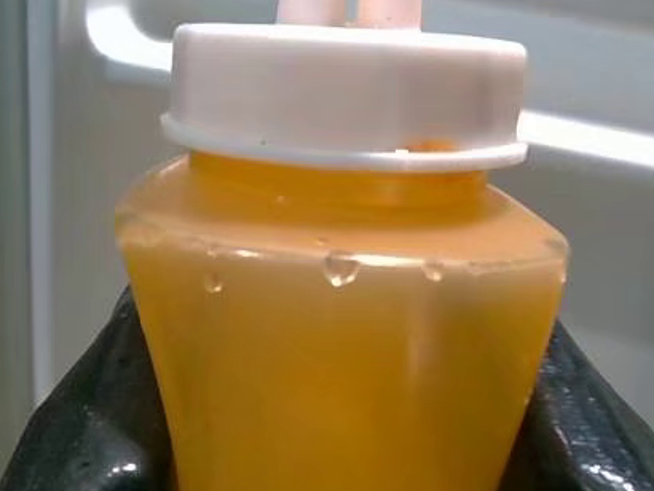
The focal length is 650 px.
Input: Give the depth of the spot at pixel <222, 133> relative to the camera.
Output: 6.1 centimeters
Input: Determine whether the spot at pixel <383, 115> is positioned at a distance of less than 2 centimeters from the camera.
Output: nope
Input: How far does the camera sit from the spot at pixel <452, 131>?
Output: 6.1 centimeters
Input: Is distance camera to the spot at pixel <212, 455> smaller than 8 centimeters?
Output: yep
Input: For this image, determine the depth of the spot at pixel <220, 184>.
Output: 6.2 centimeters
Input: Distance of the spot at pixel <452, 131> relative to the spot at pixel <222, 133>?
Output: 2.2 centimeters
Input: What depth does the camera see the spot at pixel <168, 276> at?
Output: 5.6 centimeters
